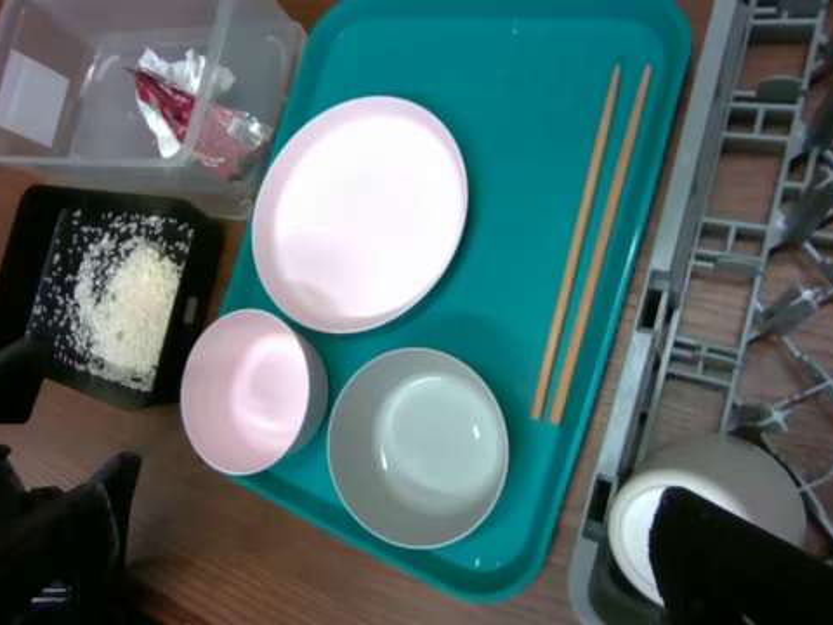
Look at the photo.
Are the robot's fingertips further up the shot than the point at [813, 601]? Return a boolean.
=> true
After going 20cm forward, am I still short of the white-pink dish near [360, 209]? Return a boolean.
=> true
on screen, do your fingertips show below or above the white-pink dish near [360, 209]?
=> below
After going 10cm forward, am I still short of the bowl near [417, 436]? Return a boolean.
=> true
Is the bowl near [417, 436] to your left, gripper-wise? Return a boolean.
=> false
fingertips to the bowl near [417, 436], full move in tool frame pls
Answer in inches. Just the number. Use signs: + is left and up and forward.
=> -1.0, -6.7, 9.7
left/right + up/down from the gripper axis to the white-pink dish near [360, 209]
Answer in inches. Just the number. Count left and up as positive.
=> 0.7, -1.6
